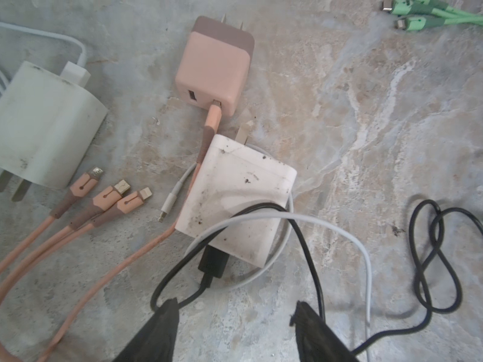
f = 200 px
Query: Is the pink charger at x=215, y=62 situated farther than 8 centimeters from the tips of the gripper's fingers, straight-line?
Result: yes
Query: If the black lead at x=212, y=263 marks the destination, how far should the scuffed white charger at x=235, y=188 travel left/right, up/down and forward/back as the camera sees it? (Unit: centimetres)
Result: left: 1.4, then down: 4.1, then forward: 0.7
